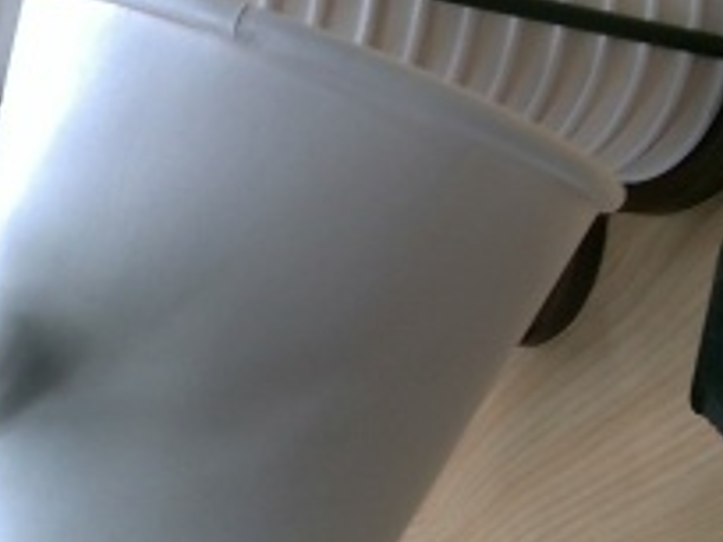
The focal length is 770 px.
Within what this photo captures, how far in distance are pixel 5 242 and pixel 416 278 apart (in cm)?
4.9

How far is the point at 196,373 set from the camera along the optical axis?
0.273 feet

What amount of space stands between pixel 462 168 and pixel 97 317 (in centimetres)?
4.2

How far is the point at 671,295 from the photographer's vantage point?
0.912 feet

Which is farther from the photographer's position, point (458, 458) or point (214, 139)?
point (458, 458)

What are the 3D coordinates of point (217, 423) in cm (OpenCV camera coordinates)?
(-1.6, 1.7, 8.5)

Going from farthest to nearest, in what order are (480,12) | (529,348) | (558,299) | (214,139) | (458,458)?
(458,458)
(529,348)
(558,299)
(480,12)
(214,139)

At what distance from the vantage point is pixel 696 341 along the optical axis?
26.7 centimetres

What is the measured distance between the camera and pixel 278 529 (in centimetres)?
9.2

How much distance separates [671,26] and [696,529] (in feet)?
0.508

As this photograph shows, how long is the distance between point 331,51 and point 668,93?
0.190 m

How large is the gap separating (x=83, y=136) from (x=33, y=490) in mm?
43

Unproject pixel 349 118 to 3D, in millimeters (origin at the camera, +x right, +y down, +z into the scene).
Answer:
(-1, -15, 74)

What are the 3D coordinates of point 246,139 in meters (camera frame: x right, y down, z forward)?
(-0.011, -0.013, 0.074)

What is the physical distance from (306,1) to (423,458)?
5.18 inches

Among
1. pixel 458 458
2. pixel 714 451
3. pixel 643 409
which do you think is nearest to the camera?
pixel 714 451

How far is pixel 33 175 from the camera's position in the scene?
3.30 inches

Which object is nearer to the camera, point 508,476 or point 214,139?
point 214,139

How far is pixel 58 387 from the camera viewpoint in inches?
3.37

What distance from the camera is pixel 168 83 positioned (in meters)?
0.074

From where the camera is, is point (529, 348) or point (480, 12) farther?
point (529, 348)

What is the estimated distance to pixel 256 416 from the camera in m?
0.086

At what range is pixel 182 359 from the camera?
8.3cm
